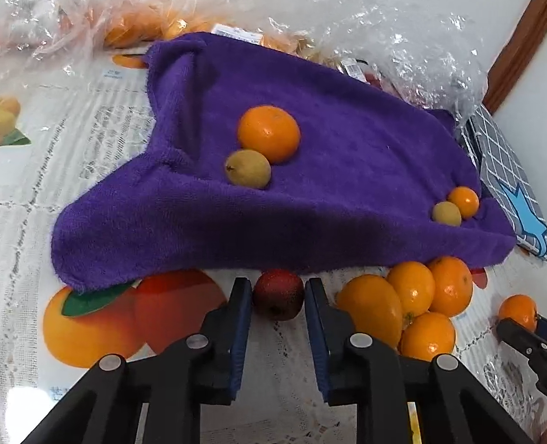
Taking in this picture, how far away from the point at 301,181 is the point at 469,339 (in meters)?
0.173

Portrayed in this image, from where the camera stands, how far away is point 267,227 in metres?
0.127

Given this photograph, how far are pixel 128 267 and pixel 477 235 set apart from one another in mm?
230

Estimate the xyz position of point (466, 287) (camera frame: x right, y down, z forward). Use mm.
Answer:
(125, 44, 152)

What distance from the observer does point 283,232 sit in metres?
0.130

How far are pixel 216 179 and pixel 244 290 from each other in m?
0.078

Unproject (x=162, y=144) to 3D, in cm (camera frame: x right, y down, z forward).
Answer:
(-4.9, -3.4, 11.7)

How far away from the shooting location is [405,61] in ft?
1.134

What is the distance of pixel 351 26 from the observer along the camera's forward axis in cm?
31.7

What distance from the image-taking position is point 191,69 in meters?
0.182

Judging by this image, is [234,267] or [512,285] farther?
[512,285]

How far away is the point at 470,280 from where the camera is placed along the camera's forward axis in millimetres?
156

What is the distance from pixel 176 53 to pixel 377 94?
232 mm

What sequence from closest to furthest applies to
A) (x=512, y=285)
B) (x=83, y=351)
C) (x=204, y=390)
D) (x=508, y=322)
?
(x=204, y=390) < (x=83, y=351) < (x=508, y=322) < (x=512, y=285)

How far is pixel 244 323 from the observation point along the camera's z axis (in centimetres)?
9.2

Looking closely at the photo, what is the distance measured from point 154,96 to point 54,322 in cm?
15.8

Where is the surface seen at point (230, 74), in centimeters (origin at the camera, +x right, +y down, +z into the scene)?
(-4.0, -13.8, 24.2)

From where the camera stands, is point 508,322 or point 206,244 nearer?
point 206,244

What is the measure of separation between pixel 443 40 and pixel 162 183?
1.300 ft

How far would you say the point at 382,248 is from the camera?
6.12 inches

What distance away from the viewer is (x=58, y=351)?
0.081 metres

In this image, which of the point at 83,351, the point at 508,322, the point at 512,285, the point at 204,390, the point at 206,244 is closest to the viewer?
the point at 204,390

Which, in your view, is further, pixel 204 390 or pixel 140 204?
pixel 140 204
